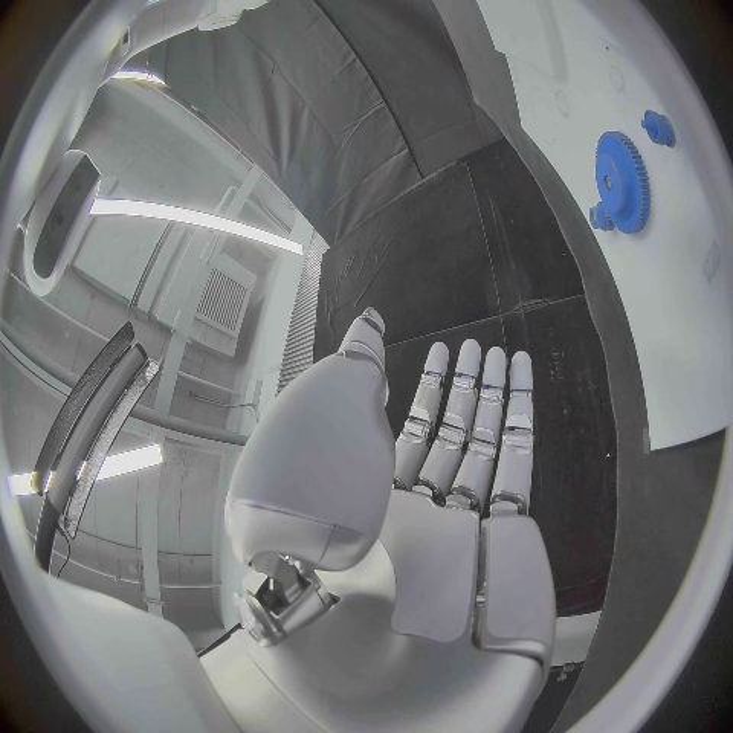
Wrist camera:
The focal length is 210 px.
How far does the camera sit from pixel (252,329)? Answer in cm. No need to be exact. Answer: 210 centimetres.
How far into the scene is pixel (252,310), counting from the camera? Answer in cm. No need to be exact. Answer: Approximately 210 centimetres.
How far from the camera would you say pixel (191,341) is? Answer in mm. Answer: About 1426 millimetres from the camera.
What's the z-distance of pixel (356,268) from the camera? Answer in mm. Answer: The depth is 1079 millimetres.
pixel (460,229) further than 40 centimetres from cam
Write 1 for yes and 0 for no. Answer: 1
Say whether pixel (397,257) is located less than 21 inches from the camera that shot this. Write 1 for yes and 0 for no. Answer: 0
